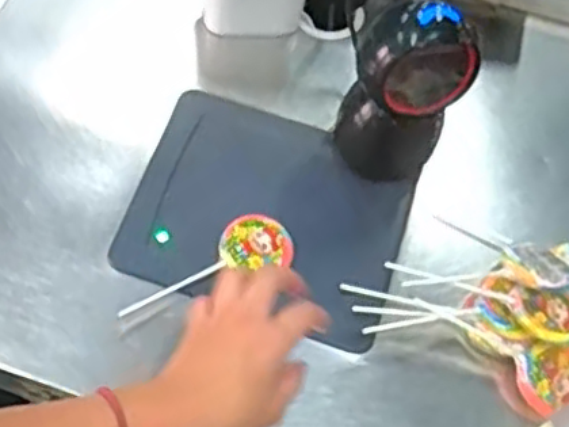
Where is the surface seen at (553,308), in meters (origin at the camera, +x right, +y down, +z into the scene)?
(0.209, 0.076, 0.658)

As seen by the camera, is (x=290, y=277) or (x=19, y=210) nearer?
(x=290, y=277)

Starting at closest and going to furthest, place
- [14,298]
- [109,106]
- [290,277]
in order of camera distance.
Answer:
[290,277]
[14,298]
[109,106]

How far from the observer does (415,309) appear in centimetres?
66.6

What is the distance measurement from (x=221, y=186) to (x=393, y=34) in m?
0.189

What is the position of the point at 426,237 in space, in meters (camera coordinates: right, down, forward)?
(0.120, 0.022, 0.713)

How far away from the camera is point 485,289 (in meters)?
0.663

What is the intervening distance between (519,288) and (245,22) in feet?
1.183

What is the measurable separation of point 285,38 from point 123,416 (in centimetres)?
48.9

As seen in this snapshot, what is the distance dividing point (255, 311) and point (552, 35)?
50.6cm

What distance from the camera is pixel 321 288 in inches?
26.48

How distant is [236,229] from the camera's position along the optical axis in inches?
26.79

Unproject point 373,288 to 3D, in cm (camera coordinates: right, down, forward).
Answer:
(7.3, 6.3, 68.0)

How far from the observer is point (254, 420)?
1.611ft

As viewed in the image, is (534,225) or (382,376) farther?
(534,225)

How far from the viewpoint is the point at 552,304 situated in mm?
658

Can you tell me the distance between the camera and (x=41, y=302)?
2.076ft

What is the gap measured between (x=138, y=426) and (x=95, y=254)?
250 mm

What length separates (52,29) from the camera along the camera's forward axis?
0.811 metres

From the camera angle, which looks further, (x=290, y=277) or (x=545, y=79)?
(x=545, y=79)

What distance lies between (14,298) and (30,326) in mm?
29

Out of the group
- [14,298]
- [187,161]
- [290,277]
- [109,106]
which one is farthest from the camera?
[109,106]

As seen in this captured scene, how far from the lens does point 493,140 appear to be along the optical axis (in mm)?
791
